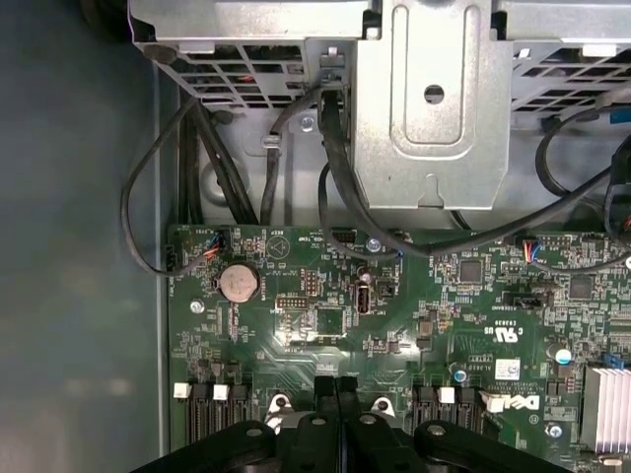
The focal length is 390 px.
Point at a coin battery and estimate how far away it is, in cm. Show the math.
Pixel: (238, 283)
Edges: (224, 296), (253, 267)
Size in pixels = √((253 - 224)² + (296 - 267)²) = 41 px
Physical size ≈ 2.1 cm
Depth = focal length × physical size / size in pixels = 390 × 2.1 / 41 = 20.0 cm
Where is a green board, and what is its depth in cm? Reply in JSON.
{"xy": [325, 325], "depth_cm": 21.1}
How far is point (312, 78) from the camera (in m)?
0.16
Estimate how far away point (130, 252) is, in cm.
17.7
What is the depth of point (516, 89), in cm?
16.9
